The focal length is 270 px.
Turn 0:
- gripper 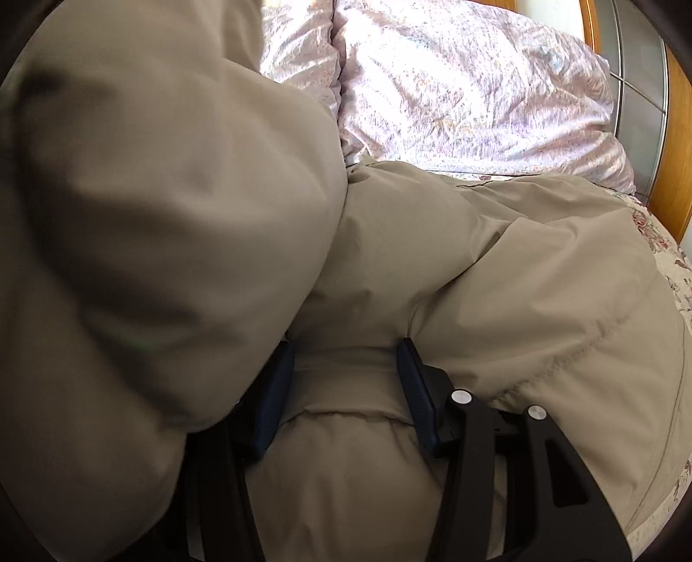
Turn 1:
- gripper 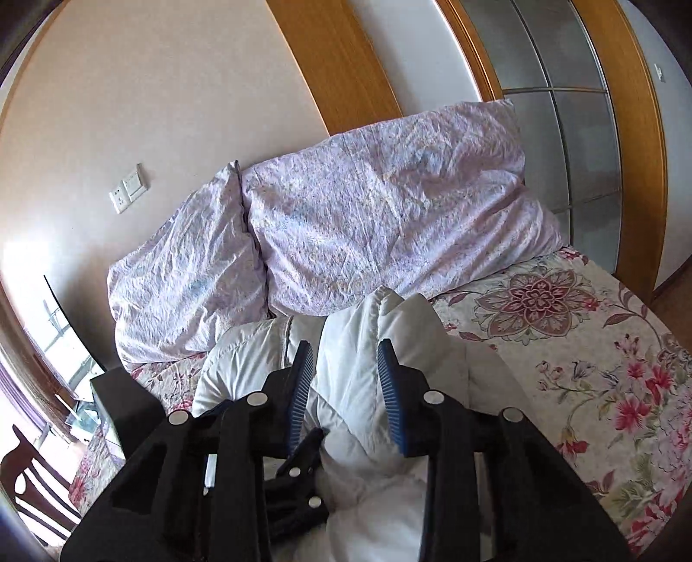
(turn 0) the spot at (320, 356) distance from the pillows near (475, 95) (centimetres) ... 38.0
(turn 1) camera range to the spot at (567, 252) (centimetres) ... 36.5
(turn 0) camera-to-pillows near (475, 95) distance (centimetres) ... 26.9
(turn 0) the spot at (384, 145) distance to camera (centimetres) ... 34.3
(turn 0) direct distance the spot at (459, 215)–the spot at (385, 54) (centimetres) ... 33.8
